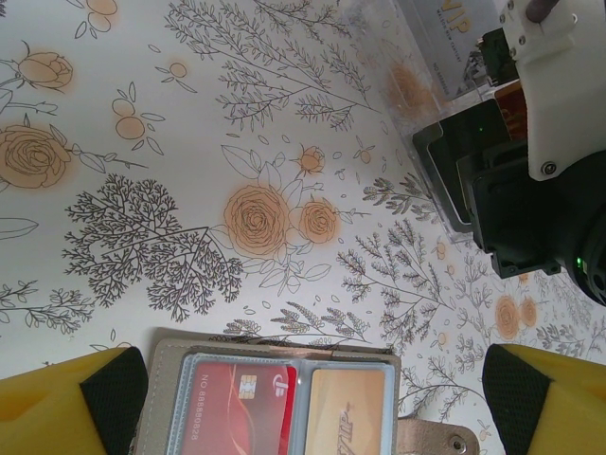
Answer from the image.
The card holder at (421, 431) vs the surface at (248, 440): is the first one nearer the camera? Nope
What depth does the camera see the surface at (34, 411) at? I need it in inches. 2.4 in
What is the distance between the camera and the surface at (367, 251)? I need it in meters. 0.249 m
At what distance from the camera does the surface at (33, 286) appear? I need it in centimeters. 14.5 cm
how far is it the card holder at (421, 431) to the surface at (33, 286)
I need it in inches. 9.3 in
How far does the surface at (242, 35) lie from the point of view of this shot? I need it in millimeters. 217 mm
